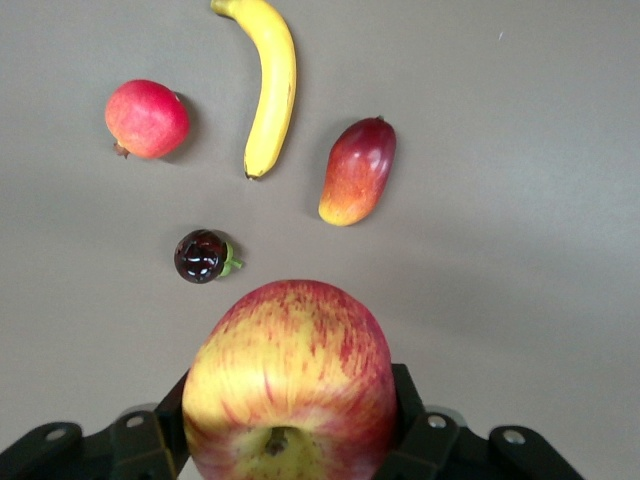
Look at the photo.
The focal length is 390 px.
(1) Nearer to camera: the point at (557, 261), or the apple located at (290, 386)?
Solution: apple located at (290, 386)
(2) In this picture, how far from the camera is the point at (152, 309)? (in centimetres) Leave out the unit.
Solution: 49.9
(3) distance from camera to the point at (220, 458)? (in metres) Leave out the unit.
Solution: 0.112
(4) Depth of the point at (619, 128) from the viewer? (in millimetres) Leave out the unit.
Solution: 427
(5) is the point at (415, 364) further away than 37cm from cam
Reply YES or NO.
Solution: YES
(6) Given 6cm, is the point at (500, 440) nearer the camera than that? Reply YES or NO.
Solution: NO
